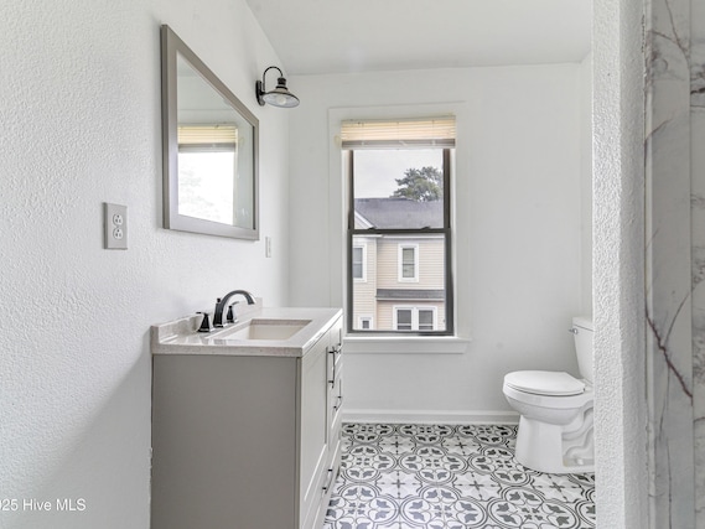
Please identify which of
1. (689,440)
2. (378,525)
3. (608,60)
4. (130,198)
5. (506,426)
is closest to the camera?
(689,440)

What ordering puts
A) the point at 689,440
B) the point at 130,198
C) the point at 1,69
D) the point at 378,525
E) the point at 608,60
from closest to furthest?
the point at 689,440 < the point at 608,60 < the point at 1,69 < the point at 130,198 < the point at 378,525

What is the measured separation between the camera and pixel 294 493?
1.03 metres

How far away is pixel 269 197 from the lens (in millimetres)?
2204

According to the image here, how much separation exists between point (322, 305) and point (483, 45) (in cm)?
197

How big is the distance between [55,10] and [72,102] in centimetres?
18

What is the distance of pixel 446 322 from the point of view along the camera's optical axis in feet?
8.39

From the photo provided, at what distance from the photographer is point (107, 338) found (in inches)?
37.1

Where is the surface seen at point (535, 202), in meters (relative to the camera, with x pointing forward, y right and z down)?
(2.40, 1.24, -0.42)

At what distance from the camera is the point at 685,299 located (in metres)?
0.49

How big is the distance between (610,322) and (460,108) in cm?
222

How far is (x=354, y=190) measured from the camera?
2.65m

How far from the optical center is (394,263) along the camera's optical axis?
8.58ft

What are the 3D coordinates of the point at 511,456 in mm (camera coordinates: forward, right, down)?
(2014, 898, 1083)

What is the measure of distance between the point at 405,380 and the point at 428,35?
2.18 metres

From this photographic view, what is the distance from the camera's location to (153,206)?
1.14m

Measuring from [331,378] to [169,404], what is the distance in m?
0.60

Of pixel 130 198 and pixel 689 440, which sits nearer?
pixel 689 440

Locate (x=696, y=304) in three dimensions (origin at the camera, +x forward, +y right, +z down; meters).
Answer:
(0.49, 0.49, 0.06)

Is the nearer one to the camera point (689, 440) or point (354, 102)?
point (689, 440)

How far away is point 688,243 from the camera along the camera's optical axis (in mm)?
486

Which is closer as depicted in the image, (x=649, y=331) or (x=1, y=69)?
(x=649, y=331)

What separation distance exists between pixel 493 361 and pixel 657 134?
2.19 meters
